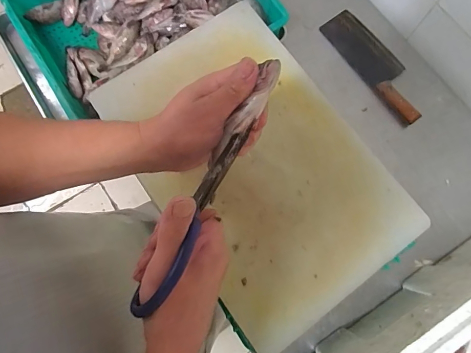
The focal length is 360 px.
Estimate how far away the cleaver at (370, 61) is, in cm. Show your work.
Edges: (332, 17), (421, 115)
Actual size ≈ 31.2 cm
Size in pixels = √((421 − 332)² + (115 − 17)²) = 132 px
Depth = focal length × actual size ÷ size in pixels = 360 × 31.2 ÷ 132 = 85.1 cm
